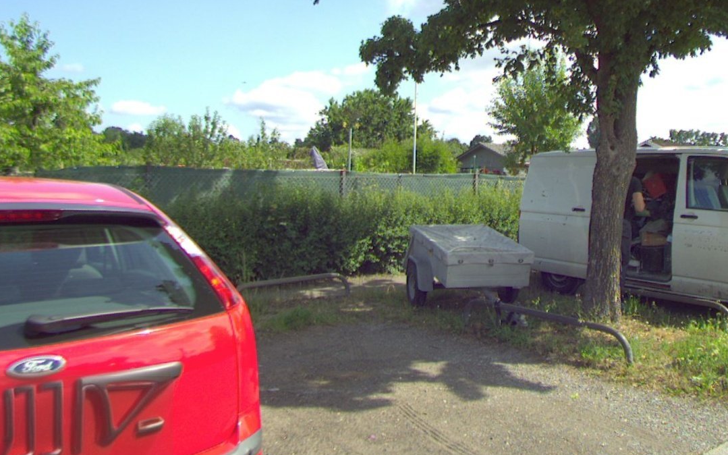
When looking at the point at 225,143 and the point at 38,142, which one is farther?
the point at 225,143

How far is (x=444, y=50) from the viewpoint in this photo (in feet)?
26.2

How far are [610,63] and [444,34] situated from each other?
1.72 m

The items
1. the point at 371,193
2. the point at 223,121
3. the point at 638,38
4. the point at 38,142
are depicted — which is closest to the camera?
the point at 638,38

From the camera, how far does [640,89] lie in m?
6.42

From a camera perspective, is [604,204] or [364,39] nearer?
[604,204]

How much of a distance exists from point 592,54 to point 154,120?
19.4 metres

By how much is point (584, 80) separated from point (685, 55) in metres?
1.00

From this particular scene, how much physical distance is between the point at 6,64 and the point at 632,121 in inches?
448

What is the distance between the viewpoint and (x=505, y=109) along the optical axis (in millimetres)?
19455

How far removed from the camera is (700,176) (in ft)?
24.6

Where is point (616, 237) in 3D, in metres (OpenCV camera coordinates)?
(2.46, 0.10, 6.37)

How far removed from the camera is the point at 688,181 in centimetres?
735

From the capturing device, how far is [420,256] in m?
7.66

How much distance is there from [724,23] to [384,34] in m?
4.43

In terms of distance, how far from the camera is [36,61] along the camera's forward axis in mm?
13716

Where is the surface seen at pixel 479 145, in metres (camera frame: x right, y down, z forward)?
(5.44, -3.68, 30.74)

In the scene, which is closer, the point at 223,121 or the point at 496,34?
the point at 496,34

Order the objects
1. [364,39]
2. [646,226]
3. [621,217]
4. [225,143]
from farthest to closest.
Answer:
[225,143], [364,39], [646,226], [621,217]

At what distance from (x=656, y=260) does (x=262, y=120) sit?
56.8 ft

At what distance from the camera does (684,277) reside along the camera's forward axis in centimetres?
736

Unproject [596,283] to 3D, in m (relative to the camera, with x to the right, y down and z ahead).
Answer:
(2.28, 0.52, 6.44)

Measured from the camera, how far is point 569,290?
8.73 metres
